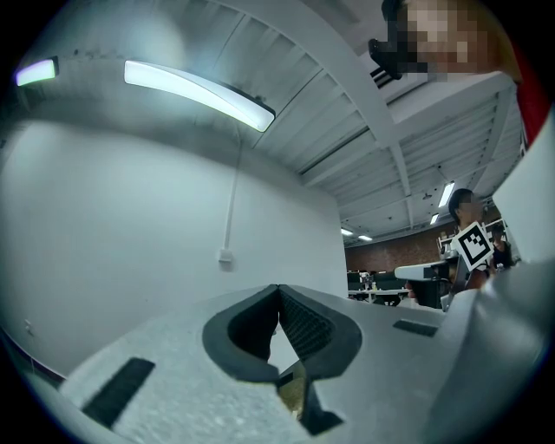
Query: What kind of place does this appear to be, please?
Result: An indoor office or lab-like workspace
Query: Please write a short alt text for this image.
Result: Fisheye view from a gripper in a white-walled room with people at the right.
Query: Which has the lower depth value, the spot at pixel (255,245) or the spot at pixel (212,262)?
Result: the spot at pixel (212,262)
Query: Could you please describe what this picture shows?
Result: A wide-angle view past dark gripper fingers shows a pale surface with black strips, a plain white wall, a ceiling with bright lights, and people at the right with blurred faces.
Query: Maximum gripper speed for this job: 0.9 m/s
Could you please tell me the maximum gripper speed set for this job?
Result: The maximum gripper speed is set to 0.9 m/s.
